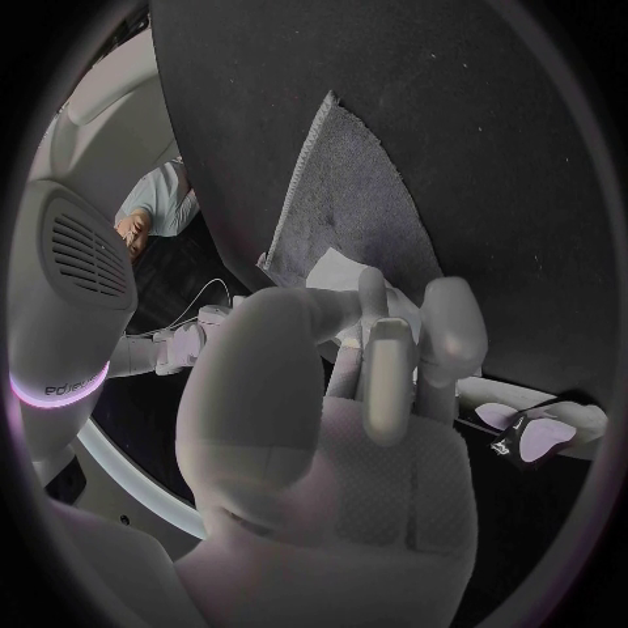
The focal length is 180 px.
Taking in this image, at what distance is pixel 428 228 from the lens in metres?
0.08

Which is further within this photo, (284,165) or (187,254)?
(187,254)

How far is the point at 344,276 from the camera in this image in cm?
17.1

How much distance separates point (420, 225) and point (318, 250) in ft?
0.33

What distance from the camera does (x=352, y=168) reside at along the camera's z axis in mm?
84

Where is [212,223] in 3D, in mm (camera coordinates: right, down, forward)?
(-218, -157, 317)

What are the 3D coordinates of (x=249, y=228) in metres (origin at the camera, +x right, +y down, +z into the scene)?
(-0.096, -0.101, 0.233)

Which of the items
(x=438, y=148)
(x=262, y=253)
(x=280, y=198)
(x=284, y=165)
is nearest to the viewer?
(x=438, y=148)

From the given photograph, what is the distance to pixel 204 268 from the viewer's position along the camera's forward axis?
3.725 feet

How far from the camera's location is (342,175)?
0.09 metres

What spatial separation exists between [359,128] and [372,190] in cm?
3.0

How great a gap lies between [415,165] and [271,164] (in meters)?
0.10

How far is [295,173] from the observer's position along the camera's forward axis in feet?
0.36

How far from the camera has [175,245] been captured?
0.97 meters

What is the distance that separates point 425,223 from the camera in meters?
0.08

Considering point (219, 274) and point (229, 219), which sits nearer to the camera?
point (229, 219)

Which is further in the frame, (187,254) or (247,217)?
(187,254)

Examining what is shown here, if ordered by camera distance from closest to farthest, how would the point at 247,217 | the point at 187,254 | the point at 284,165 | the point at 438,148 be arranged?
the point at 438,148, the point at 284,165, the point at 247,217, the point at 187,254

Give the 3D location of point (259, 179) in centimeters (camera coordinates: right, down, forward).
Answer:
(-5.2, -10.0, 13.9)

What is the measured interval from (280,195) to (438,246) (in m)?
0.13

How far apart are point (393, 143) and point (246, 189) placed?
15.3 cm

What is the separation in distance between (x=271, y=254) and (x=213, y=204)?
0.14 m

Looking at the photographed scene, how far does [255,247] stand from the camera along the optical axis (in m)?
0.28
